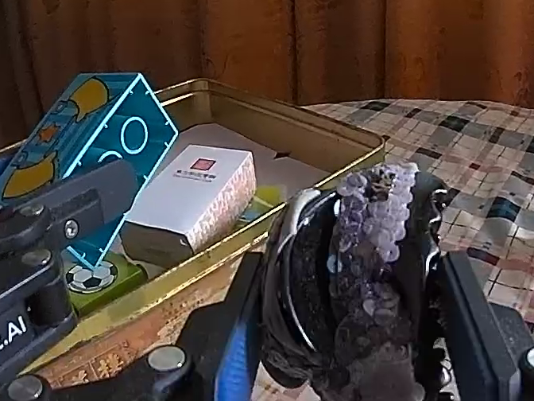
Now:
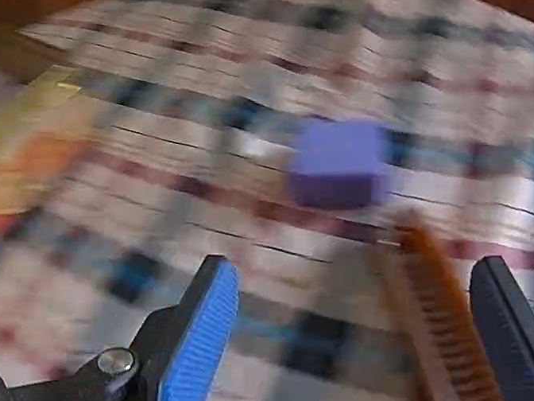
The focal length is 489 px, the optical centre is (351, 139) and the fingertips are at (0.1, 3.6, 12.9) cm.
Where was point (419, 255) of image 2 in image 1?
out of view
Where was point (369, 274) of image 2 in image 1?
out of view
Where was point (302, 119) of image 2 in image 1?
out of view
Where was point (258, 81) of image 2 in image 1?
[505, 187]
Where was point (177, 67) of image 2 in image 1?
[433, 169]
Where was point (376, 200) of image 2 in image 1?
out of view
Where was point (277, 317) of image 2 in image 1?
out of view
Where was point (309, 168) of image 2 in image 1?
out of view
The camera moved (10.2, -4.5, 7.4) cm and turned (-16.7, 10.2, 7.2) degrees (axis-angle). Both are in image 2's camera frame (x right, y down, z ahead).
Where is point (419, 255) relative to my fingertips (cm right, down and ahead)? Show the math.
Same point in image 1: out of view, so can't triangulate
Estimated depth ≈ 17.4 cm
Right of the camera = (x − centre x) × depth / focal length = (419 − 351) × 17.4 / 489 = 2.4 cm
Down from the camera = (y − centre y) × depth / focal length = (255 − 139) × 17.4 / 489 = 4.1 cm
Offset = (right, down, depth) − fingertips = (2.4, 4.1, 17.4) − (0.1, 3.6, 12.9) = (2.3, 0.5, 4.5) cm
Is that point where the fingertips would close? no
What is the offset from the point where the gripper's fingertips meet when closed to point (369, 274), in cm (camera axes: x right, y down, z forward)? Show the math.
Same point in image 1: out of view, so can't triangulate
Estimated depth ≈ 18.5 cm
Right of the camera ≈ 0.7 cm
Down from the camera ≈ 5.3 cm
Offset = (right, down, depth) − fingertips = (0.7, 5.3, 18.5) − (0.1, 3.6, 12.9) = (0.6, 1.7, 5.6) cm
Is that point where the fingertips would close? no
